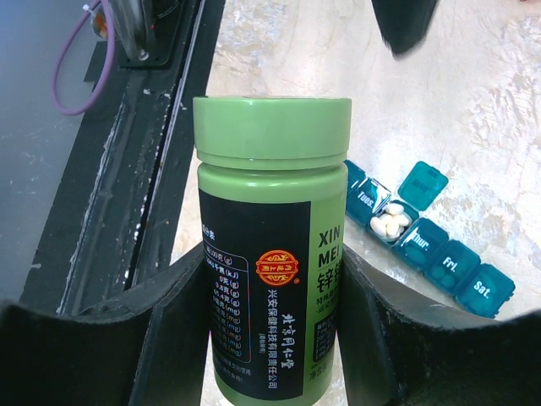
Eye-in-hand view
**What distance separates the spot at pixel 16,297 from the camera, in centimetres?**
I'd say 33.5 centimetres.

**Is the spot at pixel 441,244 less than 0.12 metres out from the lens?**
no

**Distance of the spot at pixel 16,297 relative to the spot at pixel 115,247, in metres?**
Roughly 0.112 metres.

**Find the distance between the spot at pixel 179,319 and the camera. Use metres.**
Looks like 0.089 metres.

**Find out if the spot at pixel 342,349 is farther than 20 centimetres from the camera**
no

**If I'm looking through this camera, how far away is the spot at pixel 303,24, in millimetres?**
Looks like 402 millimetres.

